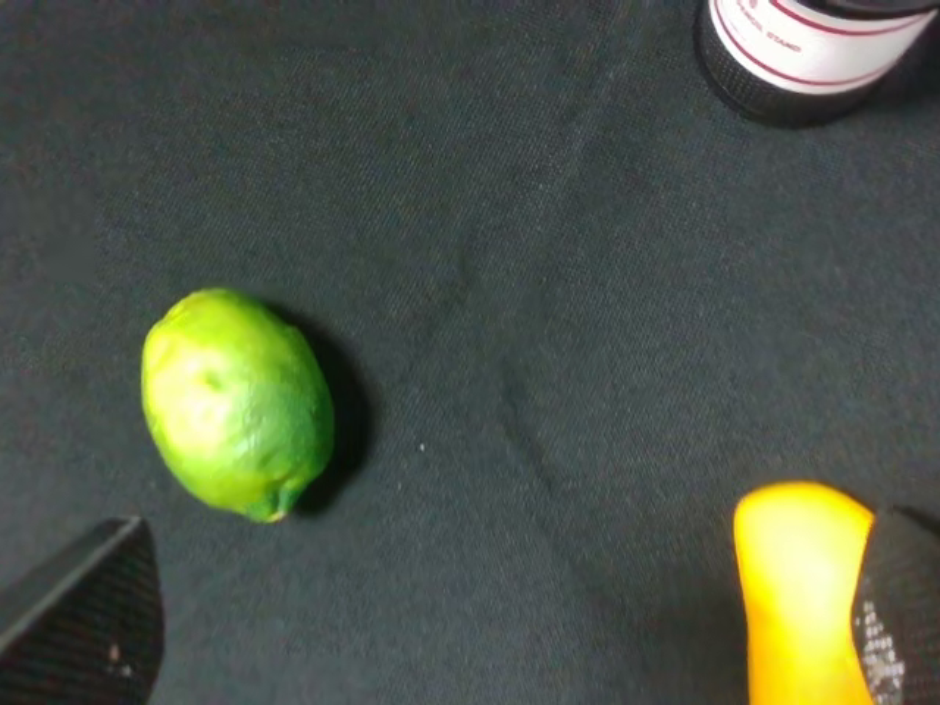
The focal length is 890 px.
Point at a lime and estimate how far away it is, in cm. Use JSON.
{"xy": [234, 404], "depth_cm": 29.7}
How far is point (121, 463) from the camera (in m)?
0.354
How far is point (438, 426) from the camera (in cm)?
35.0
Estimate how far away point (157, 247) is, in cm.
36.8
